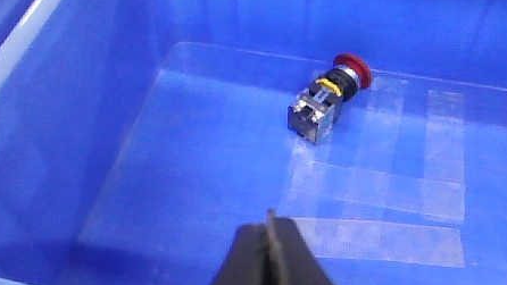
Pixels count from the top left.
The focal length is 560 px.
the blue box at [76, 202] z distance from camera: 15.8 in.
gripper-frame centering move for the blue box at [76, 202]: 5.3 in to the left, then 5.2 in down.
